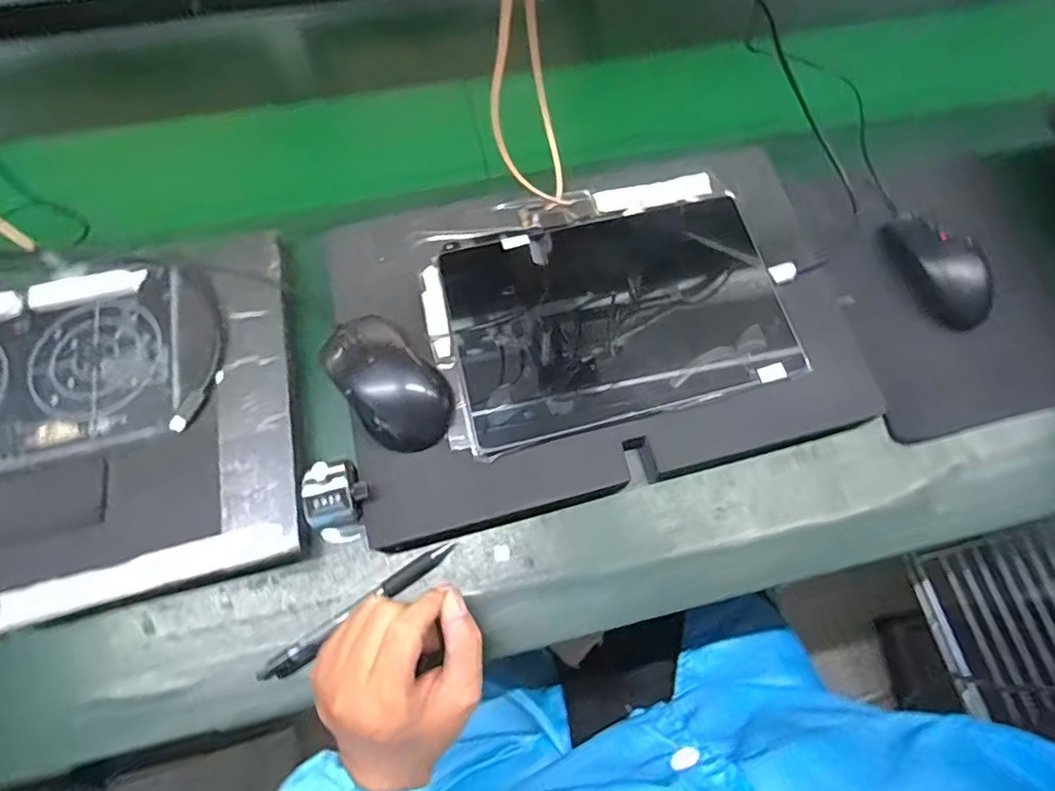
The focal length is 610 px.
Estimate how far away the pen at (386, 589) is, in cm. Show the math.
Opposite edges: (259, 679), (456, 543)
True size across the line of sight: about 16.2 cm
Apparent size = sqrt((456 - 259)^2 + (679 - 543)^2) = 239 px
Depth = focal length * true size / apparent size = 610 * 16.2 / 239 = 41.3 cm
